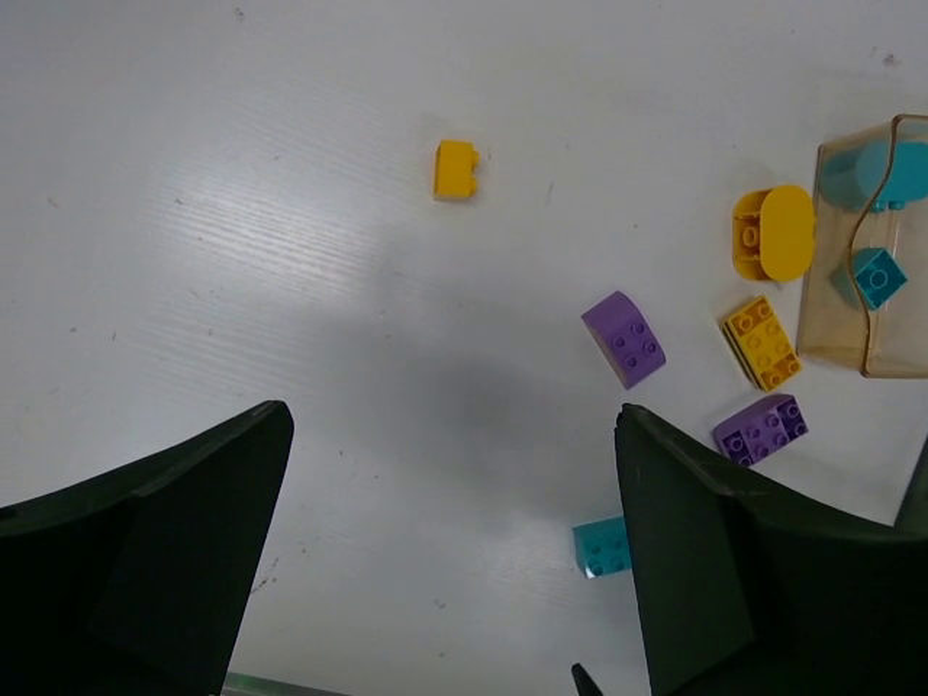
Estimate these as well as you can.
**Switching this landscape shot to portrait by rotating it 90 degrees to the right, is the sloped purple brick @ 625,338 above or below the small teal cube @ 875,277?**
above

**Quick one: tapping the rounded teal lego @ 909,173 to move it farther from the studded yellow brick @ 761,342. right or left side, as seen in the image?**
left

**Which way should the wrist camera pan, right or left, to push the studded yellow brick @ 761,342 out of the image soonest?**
left

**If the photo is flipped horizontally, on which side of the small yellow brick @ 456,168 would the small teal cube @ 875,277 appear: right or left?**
left

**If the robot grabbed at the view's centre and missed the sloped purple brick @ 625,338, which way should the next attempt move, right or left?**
right

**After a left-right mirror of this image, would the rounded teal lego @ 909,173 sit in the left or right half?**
left

